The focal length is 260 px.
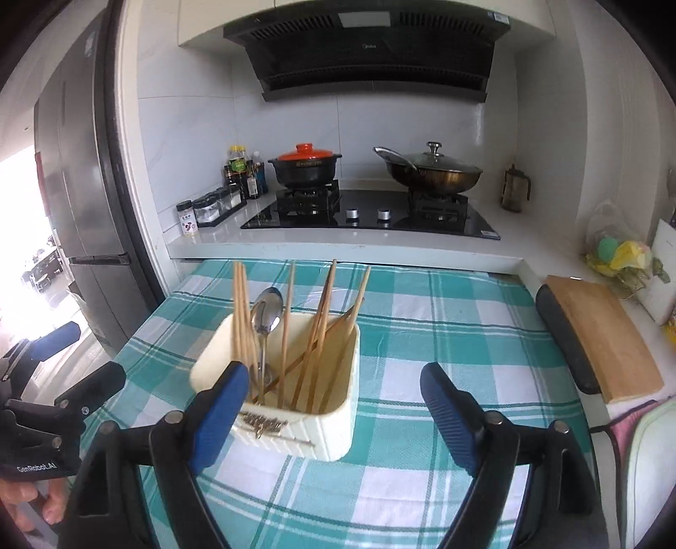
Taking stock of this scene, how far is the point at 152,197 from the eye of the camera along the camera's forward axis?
0.609 m

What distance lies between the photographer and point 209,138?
2.701 feet

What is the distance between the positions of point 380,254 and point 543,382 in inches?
17.37

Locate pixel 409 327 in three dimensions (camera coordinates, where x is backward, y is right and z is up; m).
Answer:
(-0.440, 0.134, -0.062)

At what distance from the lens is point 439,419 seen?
0.097 metres

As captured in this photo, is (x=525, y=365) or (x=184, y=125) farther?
(x=184, y=125)

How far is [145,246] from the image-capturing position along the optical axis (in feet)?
2.112

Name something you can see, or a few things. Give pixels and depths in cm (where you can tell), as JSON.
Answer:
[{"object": "chopsticks", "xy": [321, 321], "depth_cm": 28.6}, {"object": "holder", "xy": [296, 406]}, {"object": "wooden cutting board", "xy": [600, 334]}]

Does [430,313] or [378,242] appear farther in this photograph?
[378,242]

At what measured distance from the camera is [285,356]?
11.73 inches

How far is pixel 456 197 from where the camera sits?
28.03 inches

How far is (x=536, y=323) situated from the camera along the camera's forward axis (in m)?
0.406

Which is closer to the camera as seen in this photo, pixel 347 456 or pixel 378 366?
pixel 347 456

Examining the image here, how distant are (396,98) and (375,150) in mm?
613

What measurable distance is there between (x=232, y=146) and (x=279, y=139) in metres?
0.212

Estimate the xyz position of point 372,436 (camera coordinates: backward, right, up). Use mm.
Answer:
(-286, 49, -180)

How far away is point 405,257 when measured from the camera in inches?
22.89

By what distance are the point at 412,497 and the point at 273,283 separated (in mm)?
498
